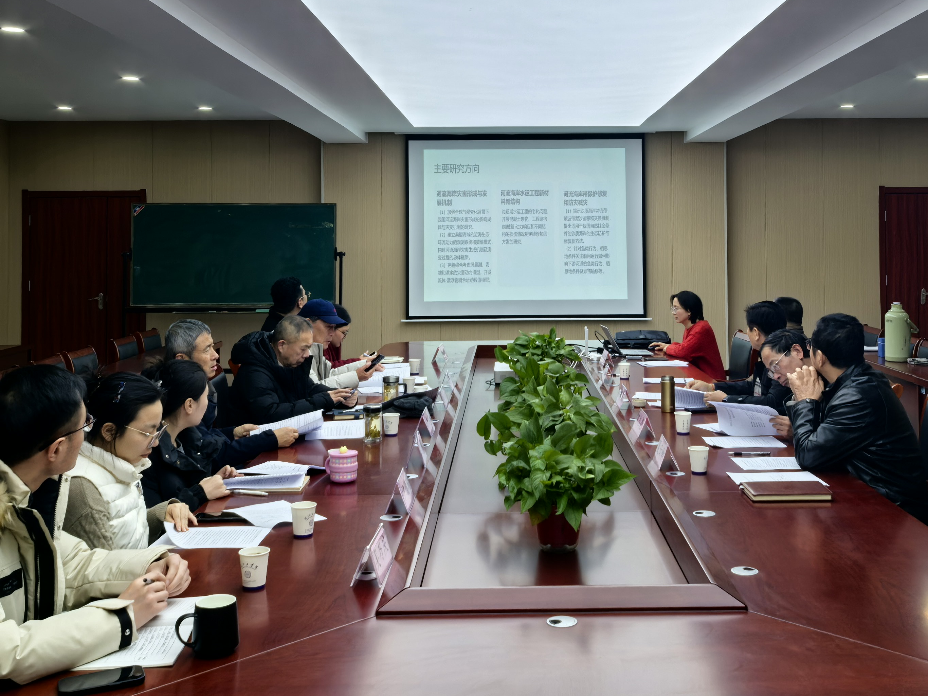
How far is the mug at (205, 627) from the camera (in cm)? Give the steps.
Edge pixels: (207, 596), (207, 659)
True size ≈ 12.8 cm
Size in the image = 659 - 596 = 63 px
Focal length ≈ 1040 px
Depth = focal length · true size / size in the image = 1040 · 12.8 / 63 = 211.3 cm
